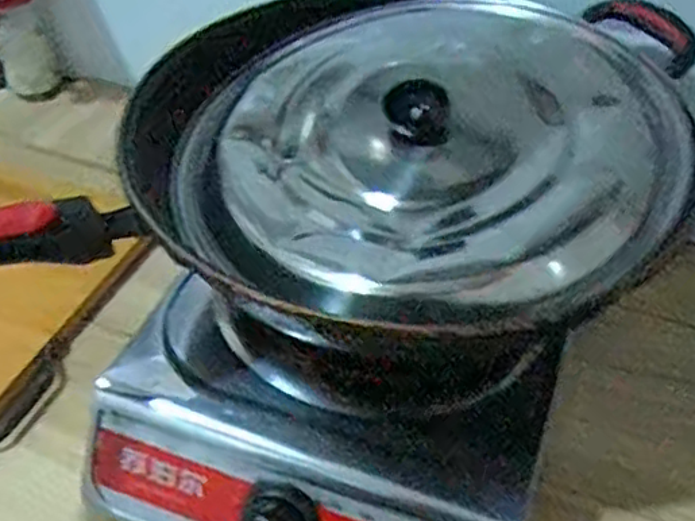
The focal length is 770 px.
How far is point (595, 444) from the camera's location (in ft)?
1.81

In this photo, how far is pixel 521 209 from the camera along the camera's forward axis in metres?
0.45

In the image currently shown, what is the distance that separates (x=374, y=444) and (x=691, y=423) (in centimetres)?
26.4

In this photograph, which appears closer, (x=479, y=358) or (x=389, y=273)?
(x=389, y=273)

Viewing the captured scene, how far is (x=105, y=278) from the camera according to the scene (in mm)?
676

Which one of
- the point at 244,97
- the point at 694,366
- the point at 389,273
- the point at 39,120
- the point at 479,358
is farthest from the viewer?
the point at 39,120

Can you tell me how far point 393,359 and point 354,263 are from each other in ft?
0.23

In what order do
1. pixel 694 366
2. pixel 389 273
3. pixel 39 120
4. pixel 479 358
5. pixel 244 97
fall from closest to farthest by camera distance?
pixel 389 273, pixel 479 358, pixel 244 97, pixel 694 366, pixel 39 120

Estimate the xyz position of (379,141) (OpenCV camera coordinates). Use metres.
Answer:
(0.021, -0.078, 0.504)

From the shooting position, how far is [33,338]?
63.1 centimetres

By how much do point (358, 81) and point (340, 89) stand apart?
1.3cm

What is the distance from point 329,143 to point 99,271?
10.90 inches

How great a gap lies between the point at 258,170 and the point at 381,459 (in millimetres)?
198

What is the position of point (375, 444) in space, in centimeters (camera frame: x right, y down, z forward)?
(1.8, 11.6, 48.4)

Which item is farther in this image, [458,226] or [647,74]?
[647,74]

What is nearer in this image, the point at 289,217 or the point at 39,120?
the point at 289,217

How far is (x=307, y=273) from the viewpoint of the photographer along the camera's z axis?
0.44m

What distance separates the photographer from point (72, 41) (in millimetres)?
866

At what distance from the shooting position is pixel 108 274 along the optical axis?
0.68m

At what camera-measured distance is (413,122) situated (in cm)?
50.2

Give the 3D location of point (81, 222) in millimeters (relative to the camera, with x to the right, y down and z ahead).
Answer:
(-140, -20, 410)

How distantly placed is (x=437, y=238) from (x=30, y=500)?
360 millimetres

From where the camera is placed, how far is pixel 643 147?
480 mm
